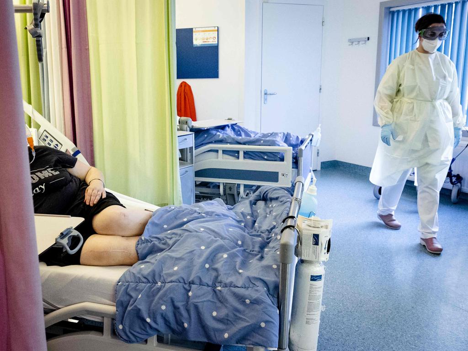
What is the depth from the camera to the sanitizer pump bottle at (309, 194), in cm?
233.6
